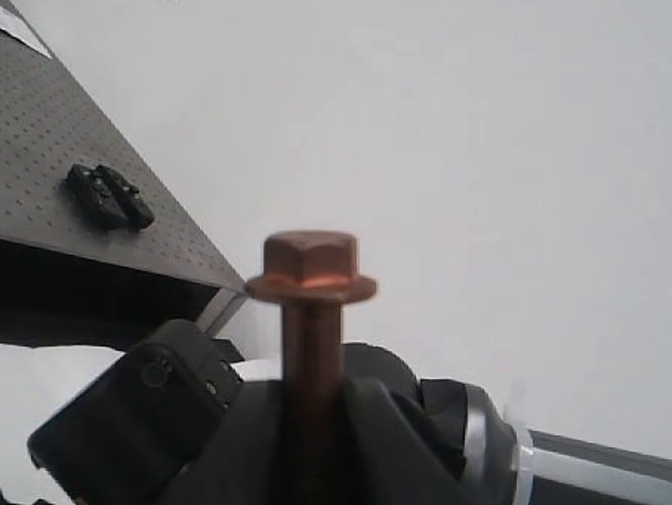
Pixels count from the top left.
(1) Of the two, the surface at (40, 382) and the bolt located at (313, 339), which one is farther back?
a: the bolt located at (313, 339)
b: the surface at (40, 382)
Solution: b: the surface at (40, 382)
(2) Roughly how far is the surface at (293, 249) from the bolt located at (313, 339) in the actual scene? Measure in cm.
Solution: 1.3 cm
(3) Work out how far the surface at (34, 129) is from the camera's viewpoint.
a: 86.1 cm
b: 305.0 cm
c: 45.7 cm
d: 162.1 cm
Solution: a: 86.1 cm
(4) Now determine: the surface at (293, 249) or the surface at (598, 21), which is farther from the camera?
a: the surface at (293, 249)
b: the surface at (598, 21)
Solution: b: the surface at (598, 21)
(5) Is it the case that the surface at (246, 39) lies farther from the camera than the surface at (472, 104)?
a: No
b: Yes
Solution: b: Yes
(6) How far away from the viewer does the surface at (558, 92) sit?
a: 79.8 cm
b: 122.9 cm
Solution: a: 79.8 cm
